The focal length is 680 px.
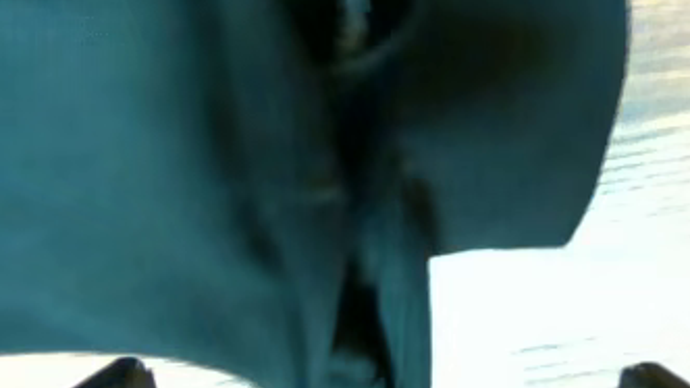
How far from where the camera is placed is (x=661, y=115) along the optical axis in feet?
0.597

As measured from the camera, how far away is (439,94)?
6.99 inches

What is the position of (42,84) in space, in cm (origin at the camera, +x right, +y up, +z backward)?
(-8.3, 3.1, -18.9)

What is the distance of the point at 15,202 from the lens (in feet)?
0.712

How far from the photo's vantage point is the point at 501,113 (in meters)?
0.178

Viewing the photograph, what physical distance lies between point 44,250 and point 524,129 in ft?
0.520

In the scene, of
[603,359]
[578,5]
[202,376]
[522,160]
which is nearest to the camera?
[578,5]

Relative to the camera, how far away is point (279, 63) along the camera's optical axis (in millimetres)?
176

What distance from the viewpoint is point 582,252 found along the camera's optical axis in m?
0.213

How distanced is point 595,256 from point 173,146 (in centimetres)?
13.4

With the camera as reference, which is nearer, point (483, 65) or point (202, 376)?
point (483, 65)

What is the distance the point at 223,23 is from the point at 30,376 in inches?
7.33

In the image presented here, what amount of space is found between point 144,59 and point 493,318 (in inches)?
5.57

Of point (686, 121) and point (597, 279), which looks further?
point (597, 279)

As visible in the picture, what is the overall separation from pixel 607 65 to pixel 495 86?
3.0 cm

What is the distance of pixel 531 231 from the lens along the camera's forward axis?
206 mm

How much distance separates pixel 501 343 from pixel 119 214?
136mm

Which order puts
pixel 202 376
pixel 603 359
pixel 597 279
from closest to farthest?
pixel 597 279, pixel 603 359, pixel 202 376

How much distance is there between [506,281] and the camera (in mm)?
223

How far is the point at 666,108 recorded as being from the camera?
0.181 m

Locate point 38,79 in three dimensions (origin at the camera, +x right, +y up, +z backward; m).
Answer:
(-0.084, 0.032, -0.189)

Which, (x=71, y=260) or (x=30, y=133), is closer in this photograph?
(x=30, y=133)

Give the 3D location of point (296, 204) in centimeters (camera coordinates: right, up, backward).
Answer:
(-1.3, -0.3, -19.3)
